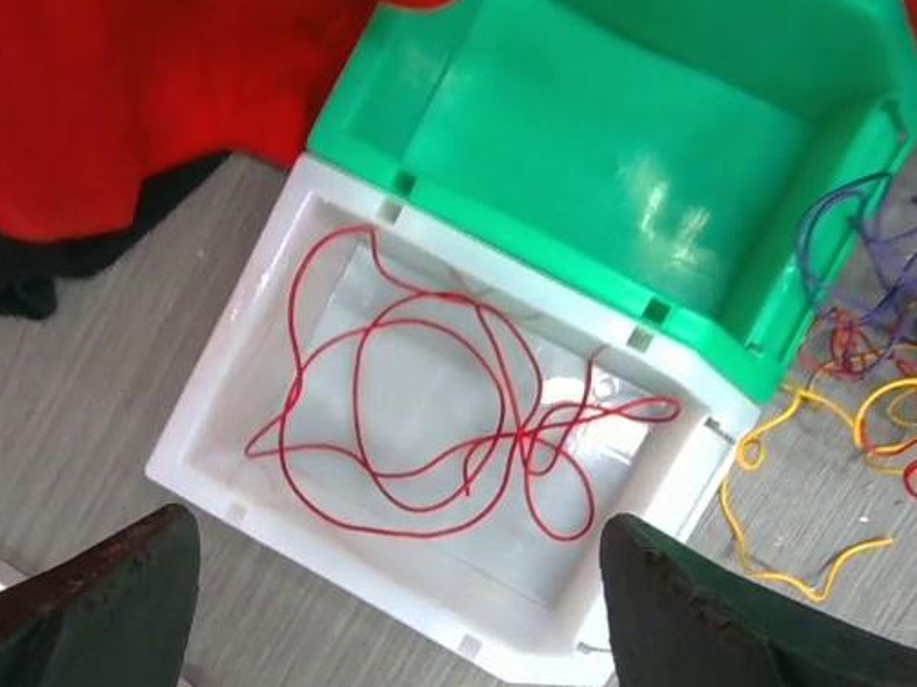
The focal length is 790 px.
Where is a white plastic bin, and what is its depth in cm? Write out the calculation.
Location: (470, 609)
Endpoints: (368, 600), (536, 273)
Span in pixels = sqrt((536 - 368)**2 + (600 - 273)**2) = 368 px
Actual span ~ 11.8 cm
Depth = focal length * actual span / span in pixels = 790 * 11.8 / 368 = 25.3 cm
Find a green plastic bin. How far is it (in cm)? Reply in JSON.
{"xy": [621, 124], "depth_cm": 31.3}
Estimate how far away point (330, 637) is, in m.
0.341
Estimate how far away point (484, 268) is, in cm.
24.9
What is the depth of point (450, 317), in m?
0.325
